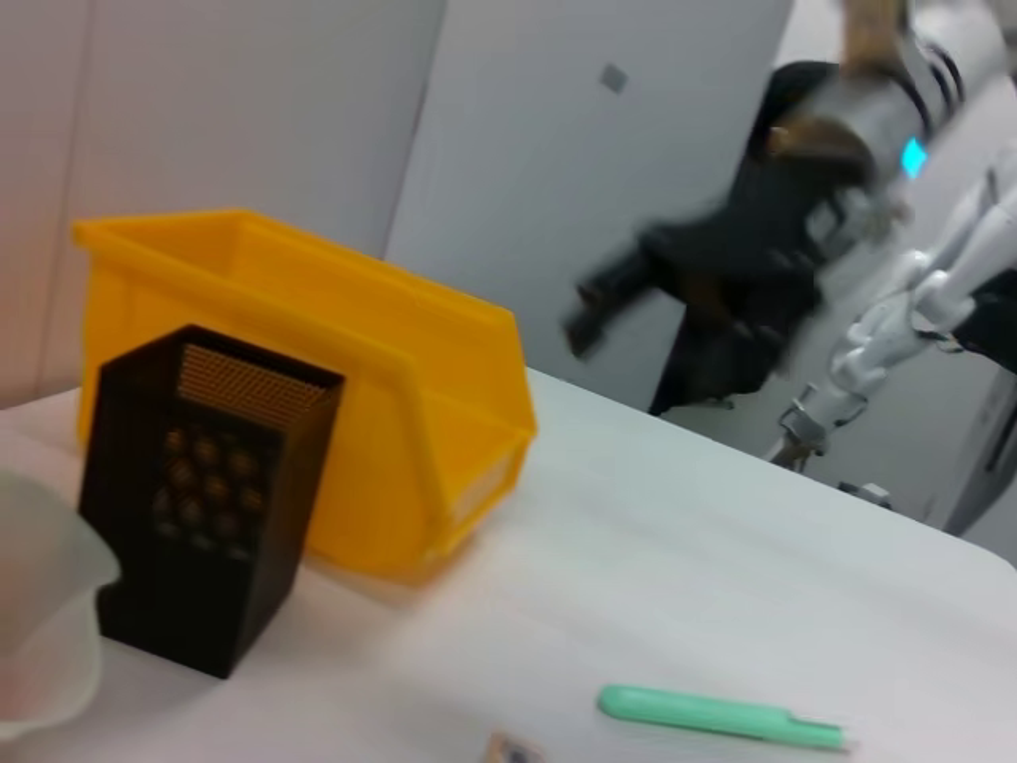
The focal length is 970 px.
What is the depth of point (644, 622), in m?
0.508
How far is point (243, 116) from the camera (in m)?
0.650
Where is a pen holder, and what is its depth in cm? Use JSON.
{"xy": [213, 425], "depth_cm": 34.3}
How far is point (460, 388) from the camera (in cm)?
55.5
